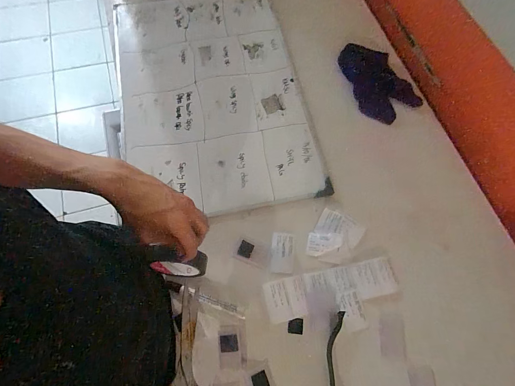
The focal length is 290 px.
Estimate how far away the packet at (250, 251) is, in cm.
52.3
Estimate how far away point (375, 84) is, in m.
0.664
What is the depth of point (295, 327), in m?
0.482
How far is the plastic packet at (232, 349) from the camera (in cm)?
46.8
